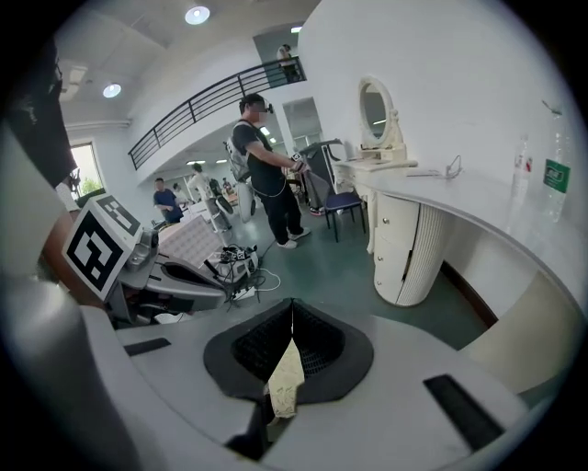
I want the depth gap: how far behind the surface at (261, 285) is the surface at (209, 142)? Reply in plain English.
I'd say 190 cm.
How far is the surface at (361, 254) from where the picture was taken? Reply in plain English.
Roughly 118 cm from the viewpoint.
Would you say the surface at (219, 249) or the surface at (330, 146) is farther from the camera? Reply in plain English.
The surface at (330, 146) is deeper.
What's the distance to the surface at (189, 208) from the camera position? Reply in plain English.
Somewhere near 153 cm.
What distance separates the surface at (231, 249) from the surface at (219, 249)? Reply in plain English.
approx 14 cm
